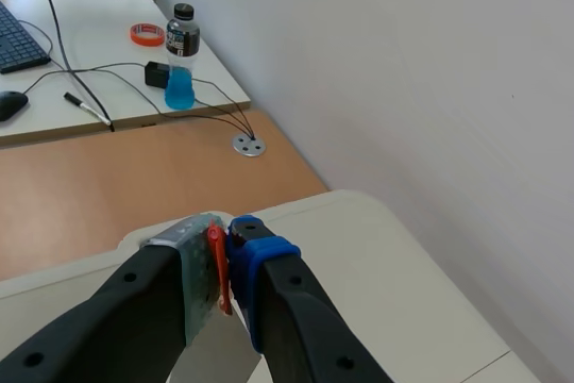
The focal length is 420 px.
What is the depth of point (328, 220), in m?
0.53
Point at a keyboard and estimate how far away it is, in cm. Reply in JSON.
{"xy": [0, 36], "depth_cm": 97.9}
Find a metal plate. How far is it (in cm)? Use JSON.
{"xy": [246, 146], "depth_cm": 93.4}
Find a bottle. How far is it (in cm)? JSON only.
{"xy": [182, 43], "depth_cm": 84.3}
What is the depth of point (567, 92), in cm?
46.4
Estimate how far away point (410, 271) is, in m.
0.50
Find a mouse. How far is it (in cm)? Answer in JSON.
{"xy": [0, 106], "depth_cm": 81.6}
